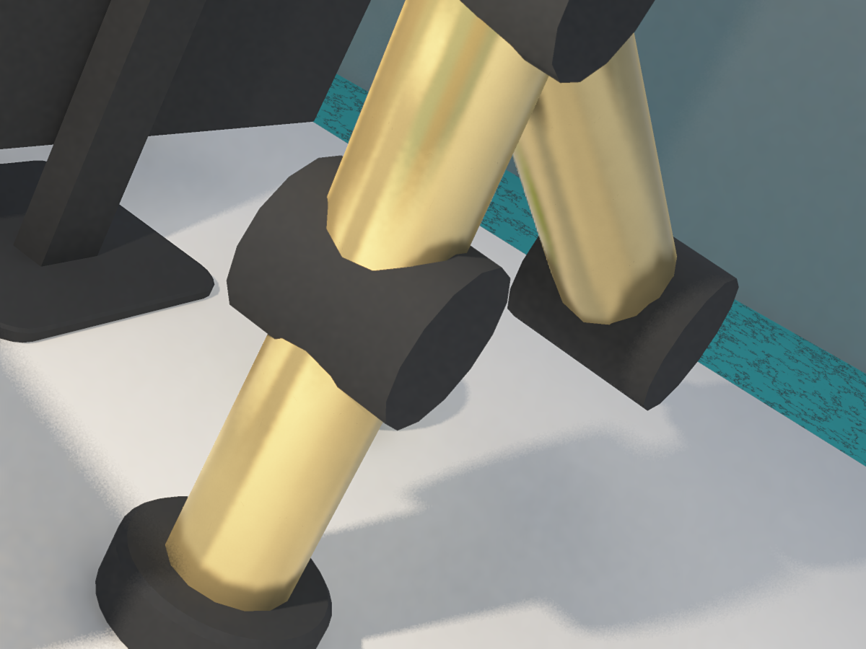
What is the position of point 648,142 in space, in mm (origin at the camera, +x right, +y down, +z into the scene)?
(97, -82, 697)

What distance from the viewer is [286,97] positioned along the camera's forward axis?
1.160 metres

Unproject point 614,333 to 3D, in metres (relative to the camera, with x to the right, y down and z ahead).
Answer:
(0.094, 0.005, 0.797)

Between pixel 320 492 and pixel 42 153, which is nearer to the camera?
pixel 320 492

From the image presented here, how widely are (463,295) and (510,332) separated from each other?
0.622 metres

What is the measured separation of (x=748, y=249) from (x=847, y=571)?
9.432ft

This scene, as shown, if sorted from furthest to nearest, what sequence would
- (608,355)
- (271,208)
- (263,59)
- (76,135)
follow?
(263,59) > (76,135) > (608,355) > (271,208)

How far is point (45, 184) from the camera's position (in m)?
0.953

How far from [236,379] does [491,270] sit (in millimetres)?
365

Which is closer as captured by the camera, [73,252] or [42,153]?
[73,252]

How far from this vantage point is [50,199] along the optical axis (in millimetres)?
954

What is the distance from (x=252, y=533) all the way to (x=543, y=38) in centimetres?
26.8

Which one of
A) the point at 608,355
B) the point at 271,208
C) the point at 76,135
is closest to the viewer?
the point at 271,208

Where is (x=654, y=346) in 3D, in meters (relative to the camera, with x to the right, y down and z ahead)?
(0.113, 0.011, 0.787)

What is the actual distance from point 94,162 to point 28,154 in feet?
0.661

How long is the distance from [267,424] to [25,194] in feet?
1.443

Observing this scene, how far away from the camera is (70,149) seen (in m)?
0.940

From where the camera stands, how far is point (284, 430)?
675 millimetres

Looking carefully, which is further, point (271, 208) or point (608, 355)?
point (608, 355)

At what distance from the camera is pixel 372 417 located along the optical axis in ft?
2.235

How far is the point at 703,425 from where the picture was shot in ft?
4.195

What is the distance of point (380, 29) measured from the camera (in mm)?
4049

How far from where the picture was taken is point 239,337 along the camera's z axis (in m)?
1.031
